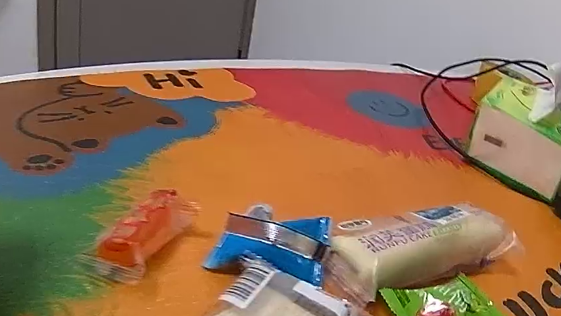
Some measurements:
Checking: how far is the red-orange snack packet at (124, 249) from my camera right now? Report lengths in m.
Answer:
0.235 m
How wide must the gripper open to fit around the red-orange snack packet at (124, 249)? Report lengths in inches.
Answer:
1.0 in
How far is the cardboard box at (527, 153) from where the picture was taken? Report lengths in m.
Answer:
0.362 m
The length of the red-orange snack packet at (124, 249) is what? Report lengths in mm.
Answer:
59 mm
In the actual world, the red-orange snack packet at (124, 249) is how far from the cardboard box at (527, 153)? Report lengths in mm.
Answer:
341 mm
